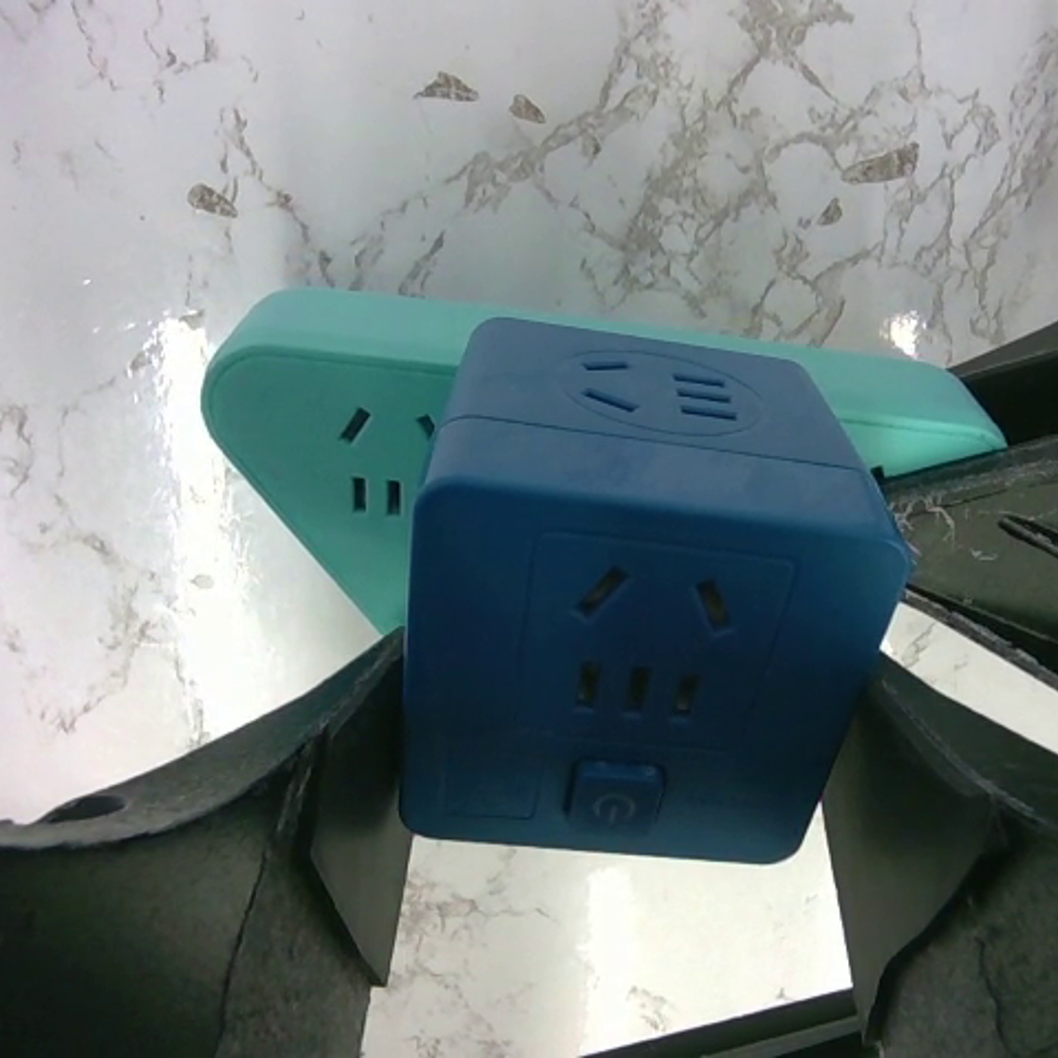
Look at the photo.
[request] The blue cube plug width?
a. 3.0 cm
b. 5.8 cm
[reply] b
[request] What depth would a depth sensor at the camera report for the blue cube plug?
a. 10.1 cm
b. 15.2 cm
c. 22.9 cm
[reply] a
